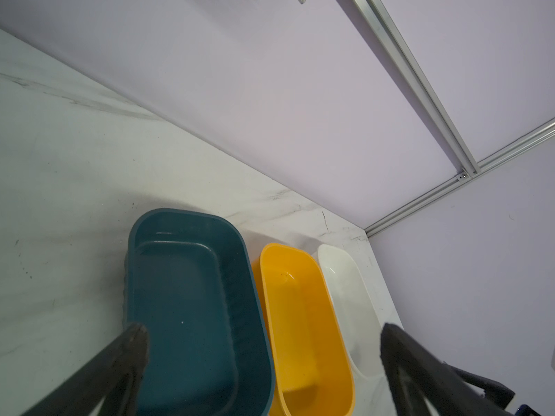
Operator: Tell me if the point at x=376, y=287 is nearer to the camera than 160 centimetres. (yes/no)
Robot: yes
Operator: Please report the distance between the lens and the point at x=255, y=157. No need to be exact. Don't use digits.
Robot: sixty-three centimetres
Operator: Looking at this photo, what's the depth of the point at x=12, y=299? No need to be exact. Don't use digits.
Robot: twenty-one centimetres
Operator: Please tell me the depth of the point at x=494, y=28 as seen from the camera. No need to be exact. Don't use digits.
Robot: forty-seven centimetres
Operator: Estimate the distance that separates the point at x=494, y=28 and the point at x=255, y=157. No need to be exact. Don't use digits.
Robot: fifty-five centimetres
Operator: From this vantage point, how far off is the point at x=349, y=399? No need to be exact. Don't use digits.
Robot: thirty-six centimetres
